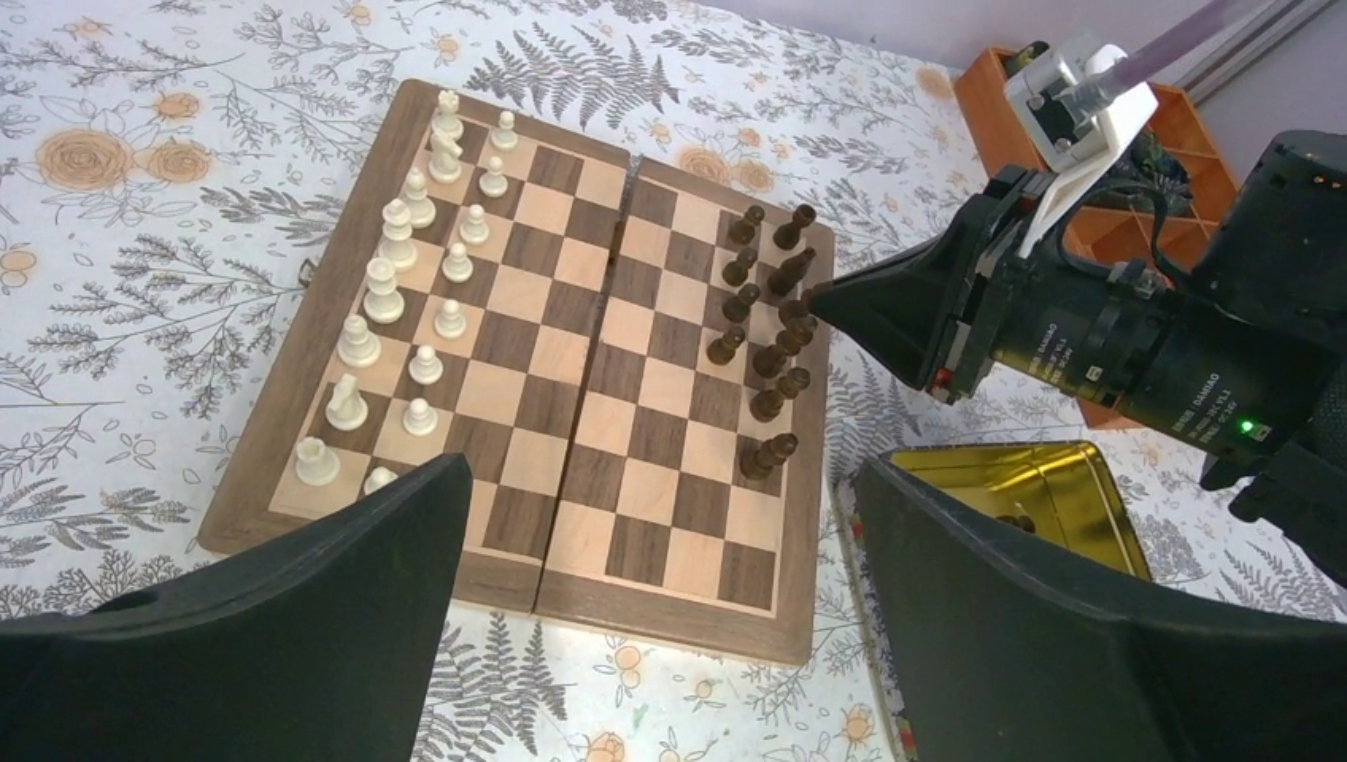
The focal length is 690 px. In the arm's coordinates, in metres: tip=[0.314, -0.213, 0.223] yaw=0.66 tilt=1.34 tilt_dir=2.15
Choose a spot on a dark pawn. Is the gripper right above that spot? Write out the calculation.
Dark pawn: at (760, 459)
Going straight down, the gripper lands at: (533, 602)
Error right in the image ≈ 0.111 m
Error up in the image ≈ 0.079 m
Image right, in the arm's axes = (cos(yaw), sin(yaw)) = (cos(0.66), sin(0.66)) = (0.790, 0.613)
Image up, in the arm's axes = (-sin(yaw), cos(yaw)) = (-0.613, 0.790)
Move = error right × image right + error up × image up = 0.111 × (0.790, 0.613) + 0.079 × (-0.613, 0.790) = (0.039, 0.130) m
New position = tip + move = (0.314, -0.213) + (0.039, 0.130) = (0.353, -0.083) m
Distance to move = √(0.039² + 0.130²) = 0.136 m
Lined up (within 0.02 m)? 0.136 ≥ 0.02, so no
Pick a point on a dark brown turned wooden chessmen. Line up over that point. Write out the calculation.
Dark brown turned wooden chessmen: at (769, 400)
Going straight down, the gripper lands at: (533, 602)
Error right in the image ≈ 0.117 m
Error up in the image ≈ 0.113 m
Image right, in the arm's axes = (cos(yaw), sin(yaw)) = (cos(0.66), sin(0.66)) = (0.790, 0.613)
Image up, in the arm's axes = (-sin(yaw), cos(yaw)) = (-0.613, 0.790)
Move = error right × image right + error up × image up = 0.117 × (0.790, 0.613) + 0.113 × (-0.613, 0.790) = (0.023, 0.161) m
New position = tip + move = (0.314, -0.213) + (0.023, 0.161) = (0.337, -0.052) m
Distance to move = √(0.023² + 0.161²) = 0.163 m
Lined up before moving (within 0.02 m)? 0.163 ≥ 0.02, so no
